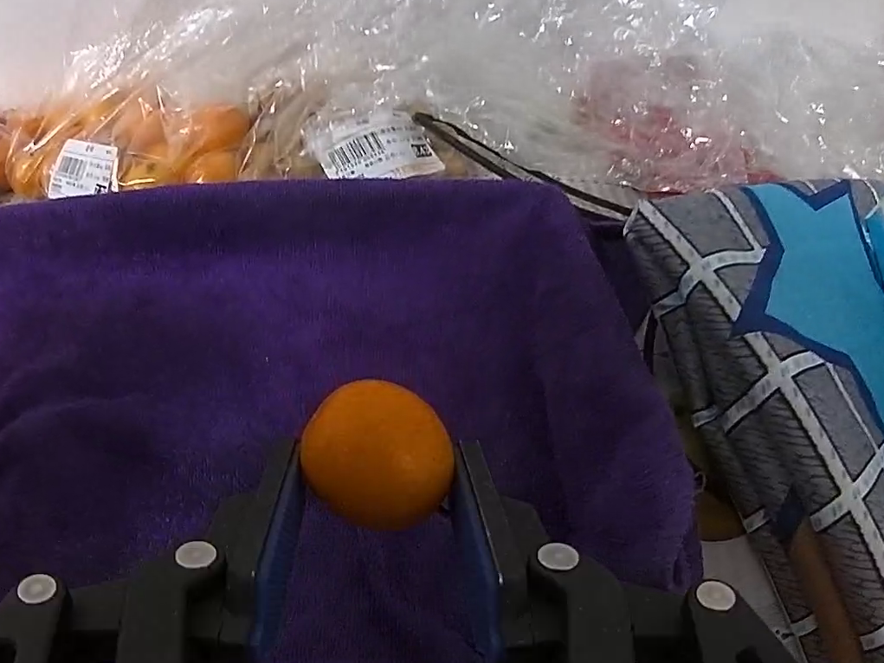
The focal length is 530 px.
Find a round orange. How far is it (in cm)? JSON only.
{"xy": [373, 448], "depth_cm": 10.4}
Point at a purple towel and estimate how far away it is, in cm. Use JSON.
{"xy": [108, 362], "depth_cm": 19.0}
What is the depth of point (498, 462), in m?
0.160
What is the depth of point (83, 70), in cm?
28.9
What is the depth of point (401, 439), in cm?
10.6
